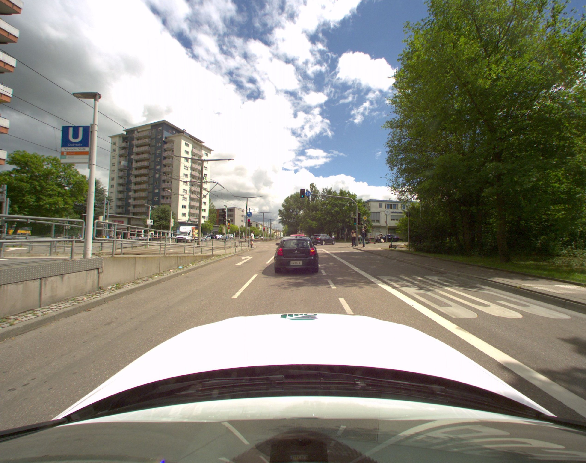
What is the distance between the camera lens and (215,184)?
24.5m

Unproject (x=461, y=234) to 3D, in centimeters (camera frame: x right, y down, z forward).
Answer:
(1180, 19, 1549)

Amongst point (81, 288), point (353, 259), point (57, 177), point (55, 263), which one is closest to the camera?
point (55, 263)

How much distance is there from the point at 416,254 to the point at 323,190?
55.0 metres

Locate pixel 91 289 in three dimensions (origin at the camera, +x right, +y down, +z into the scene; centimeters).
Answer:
(-475, 136, 536)

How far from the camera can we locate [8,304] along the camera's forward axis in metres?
3.83

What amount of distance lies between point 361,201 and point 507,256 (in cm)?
4105

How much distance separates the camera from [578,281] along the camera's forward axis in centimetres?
597

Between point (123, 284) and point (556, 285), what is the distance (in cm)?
1135

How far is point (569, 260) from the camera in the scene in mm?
9823

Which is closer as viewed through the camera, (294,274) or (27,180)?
(294,274)

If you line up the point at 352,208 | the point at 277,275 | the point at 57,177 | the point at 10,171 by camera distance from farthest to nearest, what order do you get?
the point at 352,208
the point at 57,177
the point at 10,171
the point at 277,275

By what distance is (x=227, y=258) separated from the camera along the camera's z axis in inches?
539

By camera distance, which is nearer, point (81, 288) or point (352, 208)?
point (81, 288)

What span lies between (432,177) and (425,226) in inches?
263

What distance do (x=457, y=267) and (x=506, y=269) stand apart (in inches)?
55.6

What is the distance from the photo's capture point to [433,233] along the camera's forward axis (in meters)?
15.3

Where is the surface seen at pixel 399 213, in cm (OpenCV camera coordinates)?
(2793, -478, 5811)

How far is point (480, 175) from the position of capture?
914cm

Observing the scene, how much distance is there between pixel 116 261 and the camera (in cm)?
610

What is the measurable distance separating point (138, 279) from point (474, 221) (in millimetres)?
19201

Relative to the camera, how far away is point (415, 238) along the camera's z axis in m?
16.9

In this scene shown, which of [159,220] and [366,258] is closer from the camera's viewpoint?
[366,258]
